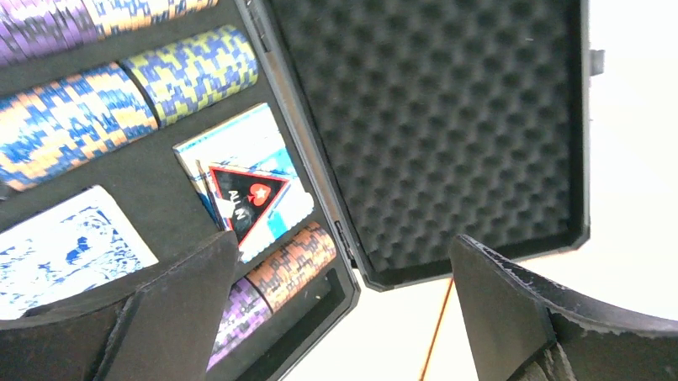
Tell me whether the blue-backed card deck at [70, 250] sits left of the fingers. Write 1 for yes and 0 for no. 1
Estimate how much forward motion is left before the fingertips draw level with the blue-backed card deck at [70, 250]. The blue-backed card deck at [70, 250] is 14mm ahead.
